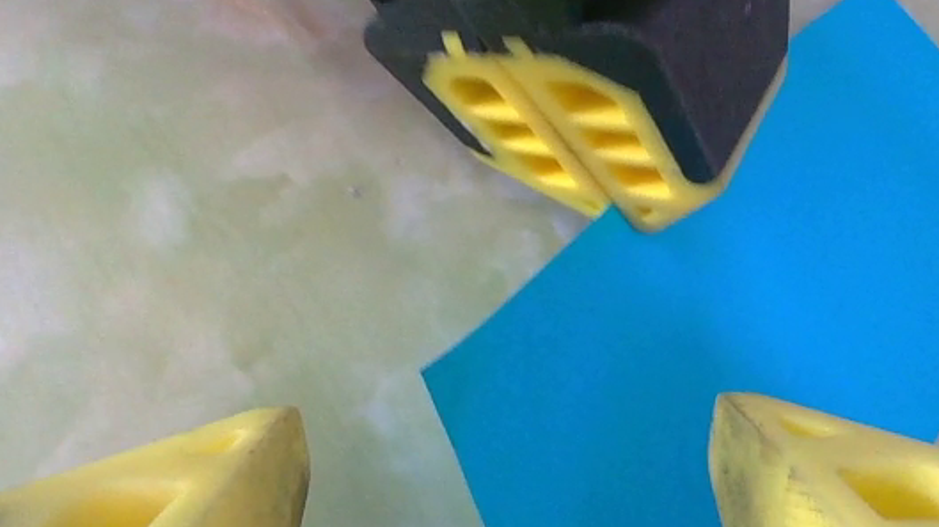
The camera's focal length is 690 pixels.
[request] From this vantage point, how far off is the blue paper sheet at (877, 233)?
(1) 18.6 cm
(2) 37.5 cm
(3) 9.3 cm
(4) 4.6 cm
[reply] (1) 18.6 cm
[request] The blue paper sheet sits on which side of the fingers, left or right?
(1) left
(2) right
[reply] (2) right
